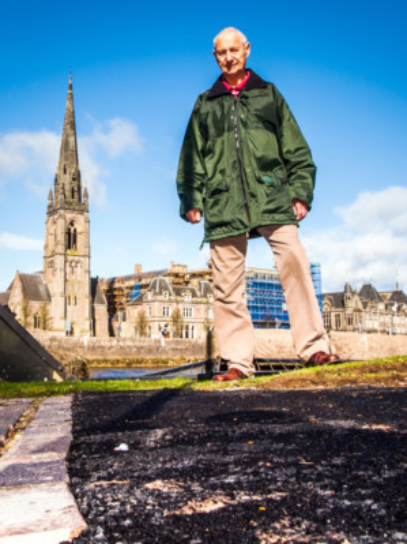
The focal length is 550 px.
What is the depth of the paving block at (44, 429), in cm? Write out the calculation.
Edge pixels: (23, 432), (72, 429)
Real size ≈ 25.8 cm
Size in pixels = √((72 − 23)² + (432 − 429)²) = 49 px
Distance from the camera = focal length × real size ÷ size in pixels = 550 × 25.8 ÷ 49 = 289.6 cm
